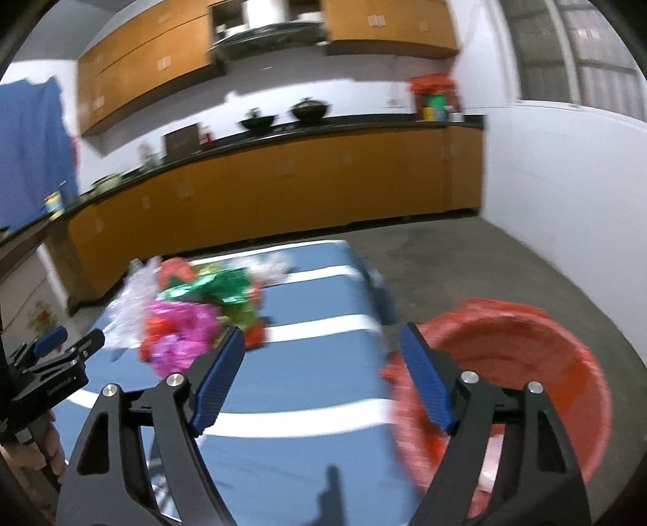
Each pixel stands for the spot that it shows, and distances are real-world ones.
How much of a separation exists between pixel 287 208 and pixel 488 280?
135.2 centimetres

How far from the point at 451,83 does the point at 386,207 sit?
1.36 meters

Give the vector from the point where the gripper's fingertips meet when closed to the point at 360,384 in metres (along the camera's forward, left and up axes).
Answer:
(0.100, -0.036, -0.085)

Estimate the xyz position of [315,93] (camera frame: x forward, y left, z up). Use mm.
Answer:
(1783, 71, 1454)

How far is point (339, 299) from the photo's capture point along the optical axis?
1.177 feet

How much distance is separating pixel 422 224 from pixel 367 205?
45.9cm

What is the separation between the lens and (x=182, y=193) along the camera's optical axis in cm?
158.2

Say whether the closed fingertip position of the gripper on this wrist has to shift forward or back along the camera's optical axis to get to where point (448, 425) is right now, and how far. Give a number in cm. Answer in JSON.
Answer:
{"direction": "back", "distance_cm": 7.5}

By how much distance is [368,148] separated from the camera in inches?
60.45

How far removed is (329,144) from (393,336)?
1.24 metres

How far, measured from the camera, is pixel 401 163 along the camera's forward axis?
5.219 feet

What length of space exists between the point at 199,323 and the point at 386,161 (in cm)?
163.1

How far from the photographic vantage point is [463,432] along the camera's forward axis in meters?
0.05

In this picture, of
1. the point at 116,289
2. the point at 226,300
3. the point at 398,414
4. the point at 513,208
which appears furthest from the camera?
the point at 116,289

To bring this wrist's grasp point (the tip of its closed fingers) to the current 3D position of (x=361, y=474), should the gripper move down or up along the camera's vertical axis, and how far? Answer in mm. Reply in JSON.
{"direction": "down", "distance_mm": 132}

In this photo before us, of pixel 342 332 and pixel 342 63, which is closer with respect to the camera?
pixel 342 332

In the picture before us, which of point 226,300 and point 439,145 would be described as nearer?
point 226,300

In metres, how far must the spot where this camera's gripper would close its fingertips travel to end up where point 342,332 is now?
0.18

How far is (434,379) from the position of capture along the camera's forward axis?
0.07 meters

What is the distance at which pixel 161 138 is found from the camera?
5.950 ft

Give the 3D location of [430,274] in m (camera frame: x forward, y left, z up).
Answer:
(1.235, -0.564, -0.057)

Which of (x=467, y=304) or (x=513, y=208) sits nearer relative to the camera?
(x=467, y=304)

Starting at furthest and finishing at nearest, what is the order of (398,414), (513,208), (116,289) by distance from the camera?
(116,289) > (513,208) > (398,414)

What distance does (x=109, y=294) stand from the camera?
1456 millimetres

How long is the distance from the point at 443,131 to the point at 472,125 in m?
0.29

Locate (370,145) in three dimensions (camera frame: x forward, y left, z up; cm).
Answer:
(152.5, -31.5, 78.9)

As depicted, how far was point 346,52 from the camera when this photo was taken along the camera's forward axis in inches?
61.85
